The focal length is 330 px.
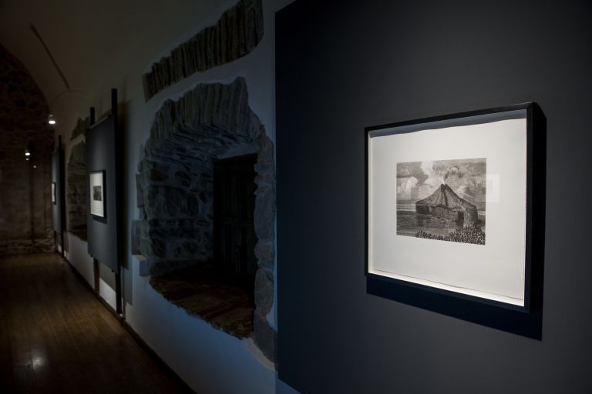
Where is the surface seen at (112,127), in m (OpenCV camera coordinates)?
(-1.82, -0.69, 3.31)

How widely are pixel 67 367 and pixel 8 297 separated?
8.38 ft

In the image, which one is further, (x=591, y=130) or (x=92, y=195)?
(x=92, y=195)

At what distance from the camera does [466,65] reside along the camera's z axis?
2.84 ft

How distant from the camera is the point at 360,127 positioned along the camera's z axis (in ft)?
3.66

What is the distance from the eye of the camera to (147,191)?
9.09 ft

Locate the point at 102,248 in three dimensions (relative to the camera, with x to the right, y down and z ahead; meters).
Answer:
(-2.18, 0.59, 3.78)

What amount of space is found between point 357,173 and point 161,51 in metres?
2.14

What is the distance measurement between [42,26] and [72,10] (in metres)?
1.39

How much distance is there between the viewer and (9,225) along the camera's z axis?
705cm

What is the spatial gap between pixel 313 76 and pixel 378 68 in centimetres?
30

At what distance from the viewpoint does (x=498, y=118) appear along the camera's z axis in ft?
2.59

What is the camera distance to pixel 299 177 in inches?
53.1

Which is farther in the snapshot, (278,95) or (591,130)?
(278,95)

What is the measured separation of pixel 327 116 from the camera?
122 cm

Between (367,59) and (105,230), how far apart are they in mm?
3567

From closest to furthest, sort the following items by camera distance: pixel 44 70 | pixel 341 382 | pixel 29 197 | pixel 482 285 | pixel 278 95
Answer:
1. pixel 482 285
2. pixel 341 382
3. pixel 278 95
4. pixel 44 70
5. pixel 29 197

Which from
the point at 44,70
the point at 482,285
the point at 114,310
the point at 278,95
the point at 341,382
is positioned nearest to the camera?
the point at 482,285

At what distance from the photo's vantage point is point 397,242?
3.30 ft

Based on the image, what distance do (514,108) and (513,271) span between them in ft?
1.23

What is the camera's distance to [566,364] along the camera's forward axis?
2.47ft

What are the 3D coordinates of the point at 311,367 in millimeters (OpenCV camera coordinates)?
(60, 681, 1332)

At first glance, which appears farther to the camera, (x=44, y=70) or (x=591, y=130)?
(x=44, y=70)
